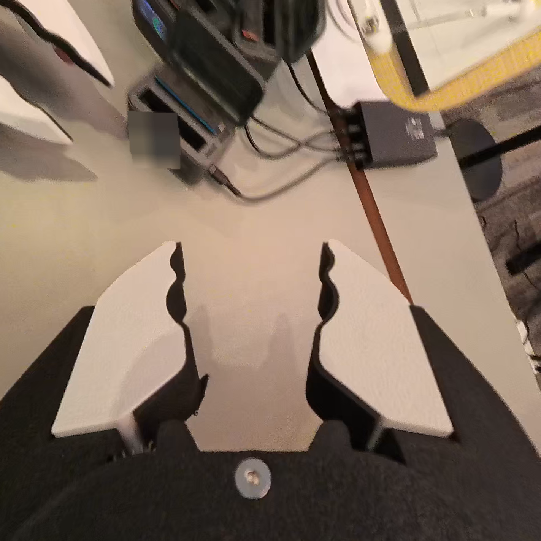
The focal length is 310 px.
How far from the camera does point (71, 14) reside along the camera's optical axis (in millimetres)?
172

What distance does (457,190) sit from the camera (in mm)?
415

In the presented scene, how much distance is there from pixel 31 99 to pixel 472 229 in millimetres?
498

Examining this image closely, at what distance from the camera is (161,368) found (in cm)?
7.1

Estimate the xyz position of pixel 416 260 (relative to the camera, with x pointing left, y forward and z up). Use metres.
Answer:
(-0.171, 0.376, 0.012)

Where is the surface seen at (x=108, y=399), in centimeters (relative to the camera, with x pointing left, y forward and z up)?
(3.5, 6.4, -2.7)

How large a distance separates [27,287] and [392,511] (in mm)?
259

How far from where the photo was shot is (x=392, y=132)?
0.339 metres

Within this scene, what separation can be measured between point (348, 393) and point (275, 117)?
305 millimetres

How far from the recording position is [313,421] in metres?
0.302

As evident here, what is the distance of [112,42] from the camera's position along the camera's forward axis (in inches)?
9.85

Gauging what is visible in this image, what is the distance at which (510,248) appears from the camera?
1565mm

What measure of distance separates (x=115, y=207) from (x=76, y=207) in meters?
0.027

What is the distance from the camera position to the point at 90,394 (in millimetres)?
65

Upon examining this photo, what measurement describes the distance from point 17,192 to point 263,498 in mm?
268

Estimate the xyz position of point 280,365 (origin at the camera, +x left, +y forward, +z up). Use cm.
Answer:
(-0.8, 29.3, -8.9)

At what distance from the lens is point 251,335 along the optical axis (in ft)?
0.929

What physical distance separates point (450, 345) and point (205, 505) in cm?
6.7
